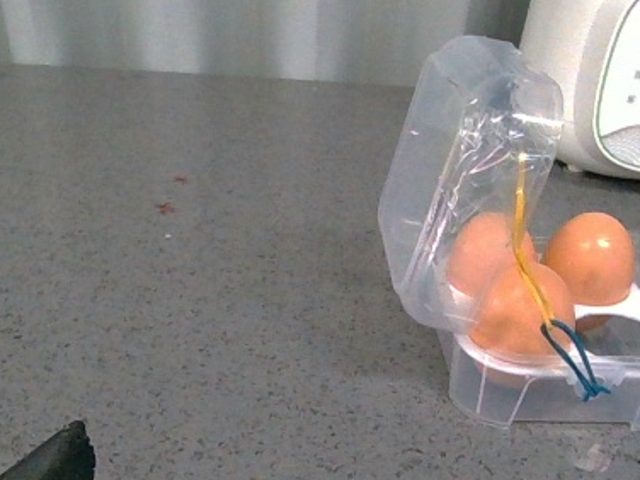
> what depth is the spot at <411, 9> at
roughly 0.721 m
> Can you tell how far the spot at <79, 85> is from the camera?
roughly 0.698 m
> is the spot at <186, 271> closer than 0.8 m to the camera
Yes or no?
yes
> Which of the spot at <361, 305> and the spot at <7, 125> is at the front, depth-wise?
the spot at <361, 305>
